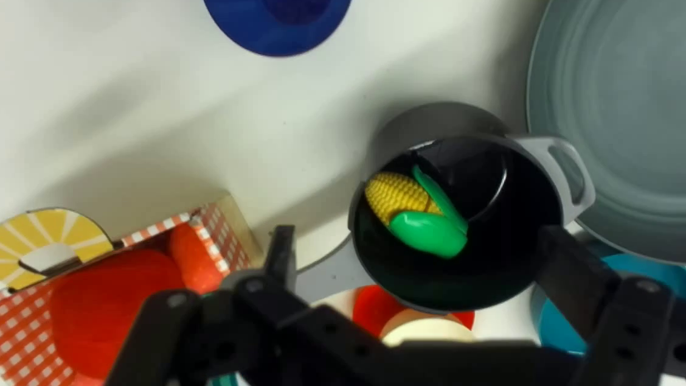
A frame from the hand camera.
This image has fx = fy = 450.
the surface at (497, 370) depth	3.6 inches
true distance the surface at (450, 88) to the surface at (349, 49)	2.9 inches
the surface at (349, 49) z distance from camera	11.8 inches
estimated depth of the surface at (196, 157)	13.0 inches
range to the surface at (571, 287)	5.5 inches
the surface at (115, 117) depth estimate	12.7 inches
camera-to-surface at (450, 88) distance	12.1 inches
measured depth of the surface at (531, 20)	11.4 inches
